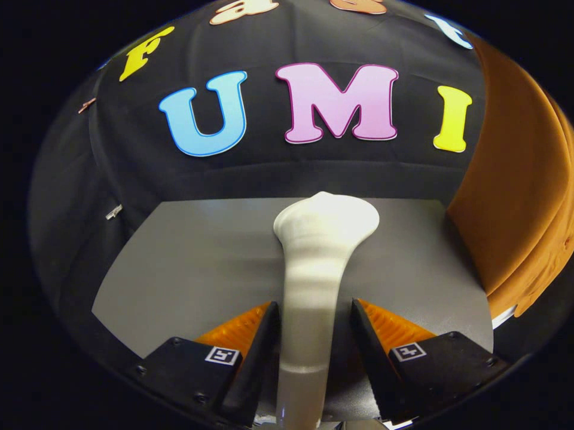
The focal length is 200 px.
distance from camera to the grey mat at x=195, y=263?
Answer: 0.232 metres from the camera.
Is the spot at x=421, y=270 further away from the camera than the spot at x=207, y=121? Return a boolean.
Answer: False
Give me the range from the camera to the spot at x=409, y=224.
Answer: 0.220 metres or so.
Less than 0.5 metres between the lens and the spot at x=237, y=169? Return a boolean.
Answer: False
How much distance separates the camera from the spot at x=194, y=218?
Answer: Looks like 0.310 metres.
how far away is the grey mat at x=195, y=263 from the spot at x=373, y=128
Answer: About 0.599 metres, straight-line.
